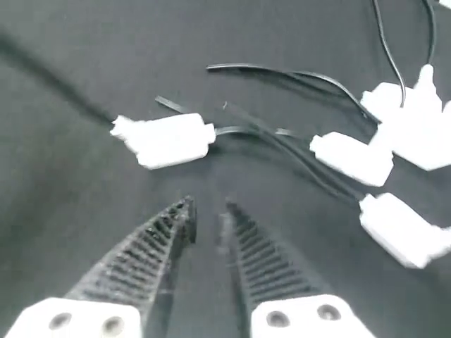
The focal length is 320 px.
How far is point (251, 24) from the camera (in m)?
0.277
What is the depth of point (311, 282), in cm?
8.6
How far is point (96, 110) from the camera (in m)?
0.255
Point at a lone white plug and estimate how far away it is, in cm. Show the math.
Pixel: (165, 139)
Edges: (124, 142), (215, 140)
Size in pixels = sqrt((215 - 124)**2 + (142 - 140)**2) = 91 px
Physical size ~ 7.1 cm
Depth = focal length * physical size / size in pixels = 320 * 7.1 / 91 = 25.0 cm
